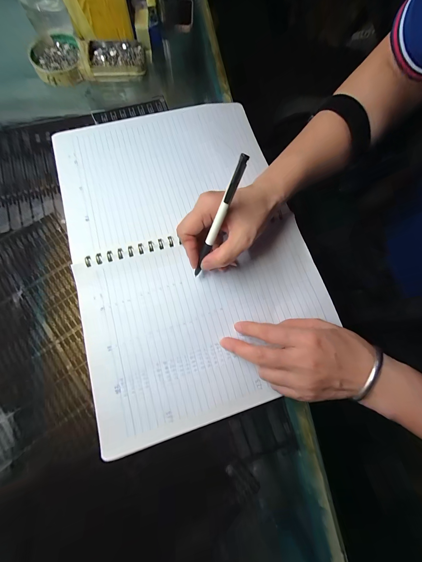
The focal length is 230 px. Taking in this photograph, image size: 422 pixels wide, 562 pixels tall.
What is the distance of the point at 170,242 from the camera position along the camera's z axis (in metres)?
0.289

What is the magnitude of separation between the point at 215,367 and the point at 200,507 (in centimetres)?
13.0

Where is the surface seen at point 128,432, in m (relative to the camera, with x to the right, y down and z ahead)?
(-0.082, 0.152, 0.230)

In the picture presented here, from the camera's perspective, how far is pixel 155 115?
34.9 cm

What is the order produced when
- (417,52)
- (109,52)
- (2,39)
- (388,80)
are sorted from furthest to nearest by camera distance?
1. (2,39)
2. (109,52)
3. (388,80)
4. (417,52)

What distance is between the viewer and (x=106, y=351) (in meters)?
0.249

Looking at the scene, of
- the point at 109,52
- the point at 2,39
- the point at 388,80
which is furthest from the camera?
the point at 2,39

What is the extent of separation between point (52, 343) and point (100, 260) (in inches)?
4.15

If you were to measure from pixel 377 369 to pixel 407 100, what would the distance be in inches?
10.77

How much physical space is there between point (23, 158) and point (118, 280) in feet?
0.769

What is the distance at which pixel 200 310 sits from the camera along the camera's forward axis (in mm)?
271

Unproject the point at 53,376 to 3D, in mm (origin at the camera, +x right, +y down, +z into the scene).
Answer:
(-171, 104, 249)

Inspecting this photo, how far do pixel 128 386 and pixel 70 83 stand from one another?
46.4 centimetres

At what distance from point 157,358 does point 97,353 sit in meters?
0.064

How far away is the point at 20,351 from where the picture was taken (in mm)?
253

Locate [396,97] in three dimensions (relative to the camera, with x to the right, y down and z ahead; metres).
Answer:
(0.194, -0.192, 0.240)

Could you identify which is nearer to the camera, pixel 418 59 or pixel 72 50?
pixel 418 59

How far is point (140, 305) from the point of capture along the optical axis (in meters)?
0.266

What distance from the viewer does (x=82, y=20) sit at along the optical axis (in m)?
0.367

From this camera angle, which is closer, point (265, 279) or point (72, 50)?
point (265, 279)

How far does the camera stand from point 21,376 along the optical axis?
247 mm

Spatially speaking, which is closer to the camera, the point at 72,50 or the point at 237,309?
the point at 237,309

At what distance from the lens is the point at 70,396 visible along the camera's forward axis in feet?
0.801
